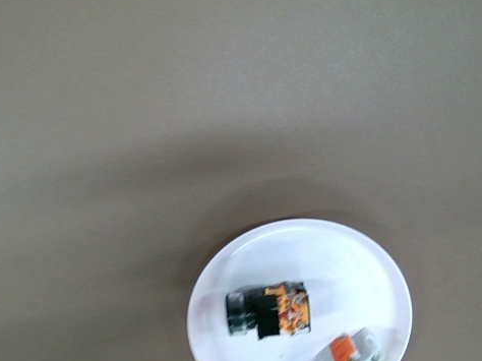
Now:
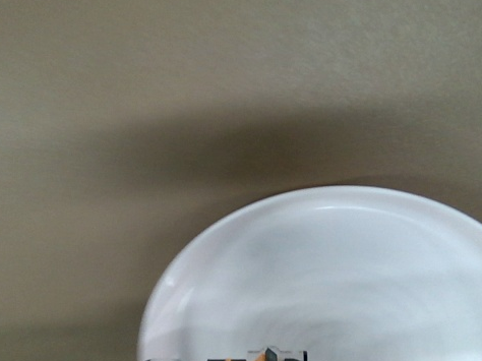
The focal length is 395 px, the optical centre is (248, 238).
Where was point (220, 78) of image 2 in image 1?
[224, 169]
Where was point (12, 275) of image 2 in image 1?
[101, 286]
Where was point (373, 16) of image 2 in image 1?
[299, 136]
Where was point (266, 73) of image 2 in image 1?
[248, 165]
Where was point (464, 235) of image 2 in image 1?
[355, 239]
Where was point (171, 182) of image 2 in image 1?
[199, 224]
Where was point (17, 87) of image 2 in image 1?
[110, 178]
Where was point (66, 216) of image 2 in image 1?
[137, 247]
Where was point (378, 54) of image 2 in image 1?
[303, 153]
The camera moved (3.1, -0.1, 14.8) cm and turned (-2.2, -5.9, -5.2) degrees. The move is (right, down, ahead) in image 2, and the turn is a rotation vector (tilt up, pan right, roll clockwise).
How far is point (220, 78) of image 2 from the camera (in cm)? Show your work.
Same point in image 1: (224, 169)
Lens distortion: small
Corrected for the turn = (224, 169) rotated by (2.2, 5.9, 5.2) degrees = (272, 153)
Shift in y = 153 - 78 = 75 px
Pixels from centre = 153 - 238 = -85 px
Depth = (focal length × move down - pixels from centre × move ahead) / shift = (395 × (-0.1) - (-85) × 14.8) / 75 = (-39.5 - (-1258)) / 75 = 1218.5 / 75 = 16.2 cm
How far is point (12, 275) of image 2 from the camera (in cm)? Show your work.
Same point in image 1: (101, 286)
Lens distortion: small
Corrected for the turn = (101, 286) rotated by (2.2, 5.9, 5.2) degrees = (143, 258)
Shift in x = 143 - 12 = 131 px
Pixels from centre = 143 - 248 = -105 px
Depth = (focal length × move right - pixels from centre × move ahead) / shift = (395 × 3.1 - (-105) × 14.8) / 131 = (1224.5 - (-1554)) / 131 = 2778.5 / 131 = 21.2 cm
